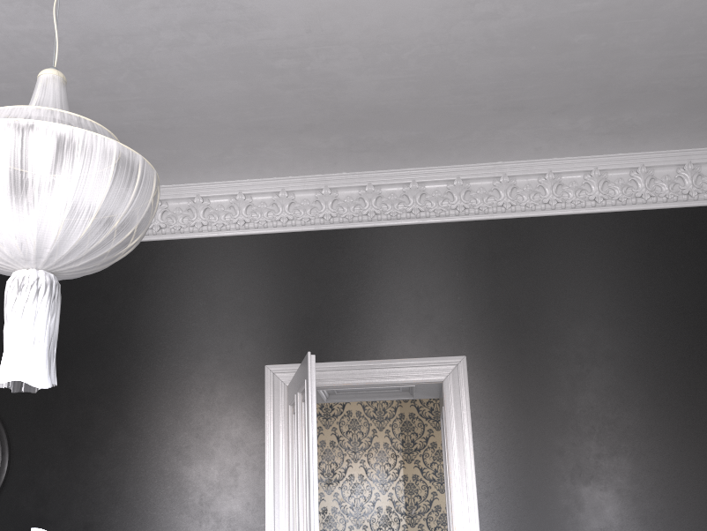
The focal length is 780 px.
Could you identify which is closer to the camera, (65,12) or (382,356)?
(65,12)

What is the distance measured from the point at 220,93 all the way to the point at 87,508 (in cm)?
291

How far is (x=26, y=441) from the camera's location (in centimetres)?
539

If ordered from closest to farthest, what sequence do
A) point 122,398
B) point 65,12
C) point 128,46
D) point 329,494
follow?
1. point 65,12
2. point 128,46
3. point 122,398
4. point 329,494

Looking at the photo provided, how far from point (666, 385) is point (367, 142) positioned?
255cm

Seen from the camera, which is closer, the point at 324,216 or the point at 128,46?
the point at 128,46

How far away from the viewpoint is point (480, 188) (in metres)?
5.68

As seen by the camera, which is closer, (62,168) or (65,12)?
(62,168)

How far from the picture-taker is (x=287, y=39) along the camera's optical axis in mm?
4185

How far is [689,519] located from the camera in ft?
16.2

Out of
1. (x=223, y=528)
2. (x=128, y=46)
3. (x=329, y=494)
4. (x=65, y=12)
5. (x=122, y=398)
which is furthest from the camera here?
(x=329, y=494)

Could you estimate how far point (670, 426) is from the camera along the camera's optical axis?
5.12 meters

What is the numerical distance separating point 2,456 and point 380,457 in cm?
916

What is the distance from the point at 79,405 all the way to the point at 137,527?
96cm

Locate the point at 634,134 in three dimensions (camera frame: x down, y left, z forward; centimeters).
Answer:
(-88, -189, 536)

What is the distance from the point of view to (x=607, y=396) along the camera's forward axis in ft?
17.1

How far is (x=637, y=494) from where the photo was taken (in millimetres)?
4996

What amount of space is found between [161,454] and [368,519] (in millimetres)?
8668

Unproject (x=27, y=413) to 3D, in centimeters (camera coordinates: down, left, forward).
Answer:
(105, 232, 546)

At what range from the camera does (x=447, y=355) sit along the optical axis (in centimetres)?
537

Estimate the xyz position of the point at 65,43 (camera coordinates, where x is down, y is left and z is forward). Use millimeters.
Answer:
(-1171, 1523, 4134)

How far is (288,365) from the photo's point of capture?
5.41 meters

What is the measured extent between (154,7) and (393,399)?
10.9ft
